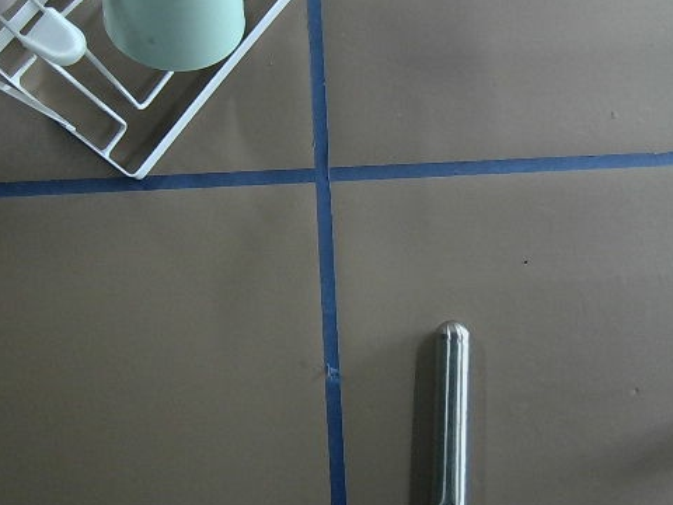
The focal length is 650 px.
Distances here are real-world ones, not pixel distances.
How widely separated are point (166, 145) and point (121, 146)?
0.100ft

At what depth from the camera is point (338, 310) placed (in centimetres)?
43.8

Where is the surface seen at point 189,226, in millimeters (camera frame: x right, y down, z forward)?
(-97, -17, 442)

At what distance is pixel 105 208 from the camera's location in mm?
443

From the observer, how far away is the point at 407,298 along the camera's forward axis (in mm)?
438

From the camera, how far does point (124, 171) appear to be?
43.7 cm

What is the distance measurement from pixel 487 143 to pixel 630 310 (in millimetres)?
150

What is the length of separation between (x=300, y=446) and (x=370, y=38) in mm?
279

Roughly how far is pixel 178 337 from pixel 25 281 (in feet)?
0.349

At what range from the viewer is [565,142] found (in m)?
0.441

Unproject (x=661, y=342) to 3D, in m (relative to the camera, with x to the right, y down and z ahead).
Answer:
(0.221, 0.062, 0.434)

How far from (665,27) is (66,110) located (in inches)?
16.40

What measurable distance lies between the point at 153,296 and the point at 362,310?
0.138m

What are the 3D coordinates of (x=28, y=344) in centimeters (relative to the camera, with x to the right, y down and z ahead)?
(-20.0, 6.0, 43.9)

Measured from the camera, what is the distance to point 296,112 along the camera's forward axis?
17.50 inches

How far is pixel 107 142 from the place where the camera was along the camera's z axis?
443 millimetres

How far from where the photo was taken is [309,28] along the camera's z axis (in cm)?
44.7

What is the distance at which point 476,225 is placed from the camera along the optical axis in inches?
17.31
